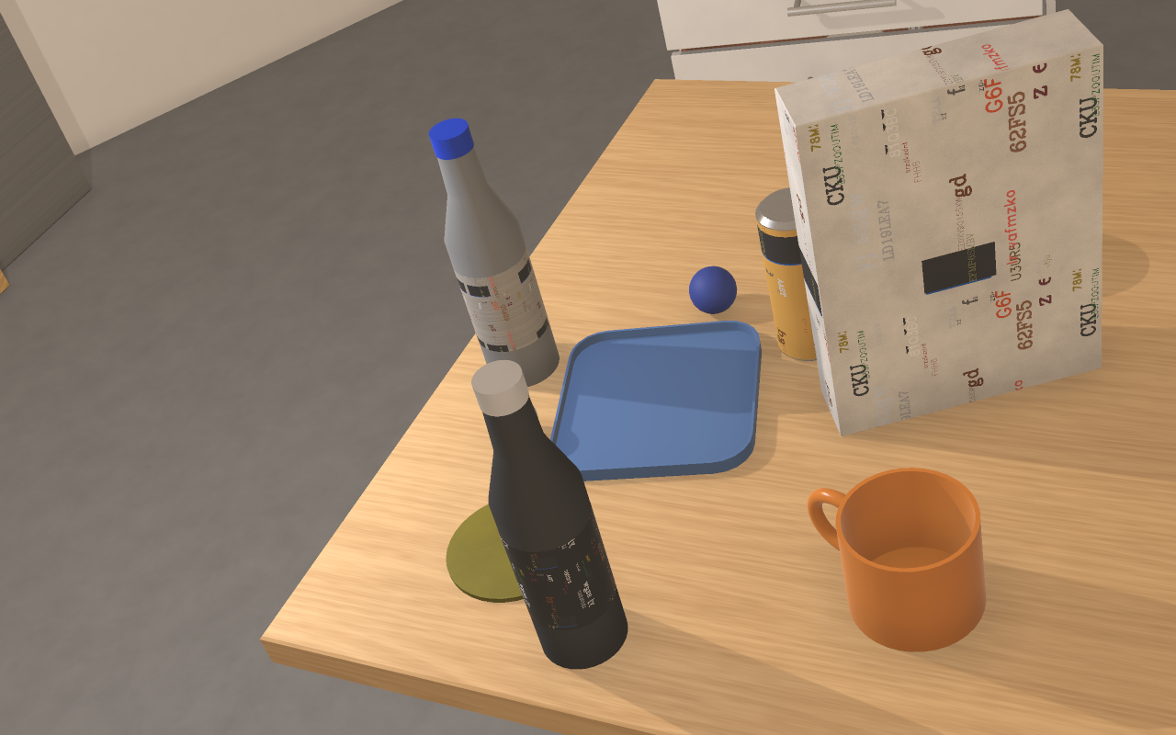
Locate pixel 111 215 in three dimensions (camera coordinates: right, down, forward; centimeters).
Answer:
(-98.6, -31.5, 298.1)

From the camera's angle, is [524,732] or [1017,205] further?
[524,732]

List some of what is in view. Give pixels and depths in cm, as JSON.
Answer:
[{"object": "tray", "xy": [661, 401], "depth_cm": 113.0}, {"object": "ball", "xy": [713, 289], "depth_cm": 117.6}]

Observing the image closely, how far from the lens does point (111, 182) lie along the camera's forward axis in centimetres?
309.4

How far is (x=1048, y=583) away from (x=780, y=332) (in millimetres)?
301

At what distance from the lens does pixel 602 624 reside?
3.050 feet

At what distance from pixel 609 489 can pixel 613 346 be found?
0.164 meters

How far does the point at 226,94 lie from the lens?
3303 millimetres

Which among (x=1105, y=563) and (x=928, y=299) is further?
(x=928, y=299)

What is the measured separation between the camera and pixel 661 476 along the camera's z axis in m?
1.069

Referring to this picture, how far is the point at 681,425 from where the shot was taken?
1.103 meters

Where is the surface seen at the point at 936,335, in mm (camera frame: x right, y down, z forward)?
(245, -22, 1013)

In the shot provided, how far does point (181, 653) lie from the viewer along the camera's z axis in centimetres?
197.7

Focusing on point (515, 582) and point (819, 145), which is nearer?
point (819, 145)

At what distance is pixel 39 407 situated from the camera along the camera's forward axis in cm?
250.6

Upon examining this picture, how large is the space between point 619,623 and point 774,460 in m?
0.188

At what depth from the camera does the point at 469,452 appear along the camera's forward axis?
1138 mm

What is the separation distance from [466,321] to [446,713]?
807 millimetres
